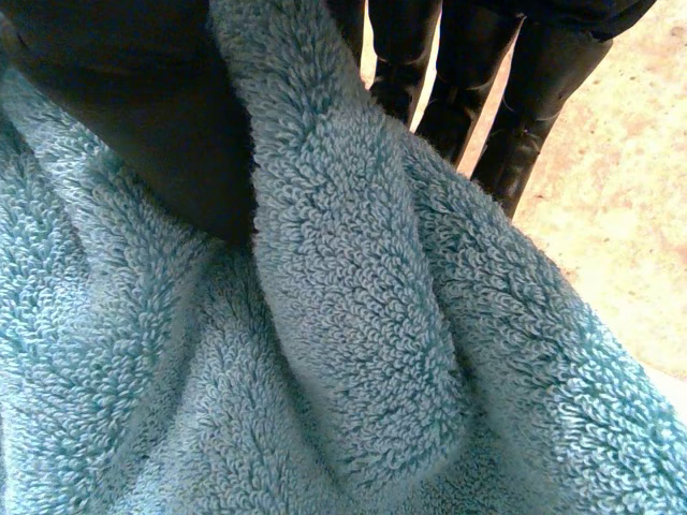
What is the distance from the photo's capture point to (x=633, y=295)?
567 mm

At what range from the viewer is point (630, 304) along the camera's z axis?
57.0 cm

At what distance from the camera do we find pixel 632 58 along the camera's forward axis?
0.53 m

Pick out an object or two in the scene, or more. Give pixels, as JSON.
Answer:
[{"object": "towel", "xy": [323, 355]}]

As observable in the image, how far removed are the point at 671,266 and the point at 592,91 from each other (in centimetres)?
25.2

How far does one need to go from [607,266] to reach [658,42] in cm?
28.7

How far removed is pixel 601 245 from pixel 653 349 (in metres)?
0.15

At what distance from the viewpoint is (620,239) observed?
56.6cm

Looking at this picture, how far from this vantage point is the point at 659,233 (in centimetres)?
54.4

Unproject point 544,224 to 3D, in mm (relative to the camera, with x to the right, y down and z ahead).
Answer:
(297, -42, 610)

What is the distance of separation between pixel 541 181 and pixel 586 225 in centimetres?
8.6

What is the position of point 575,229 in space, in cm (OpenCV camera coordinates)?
(33.2, -3.5, 59.1)

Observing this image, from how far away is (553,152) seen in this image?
23.31 inches

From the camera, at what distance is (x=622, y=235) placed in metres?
0.56

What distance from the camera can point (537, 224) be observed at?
614 millimetres
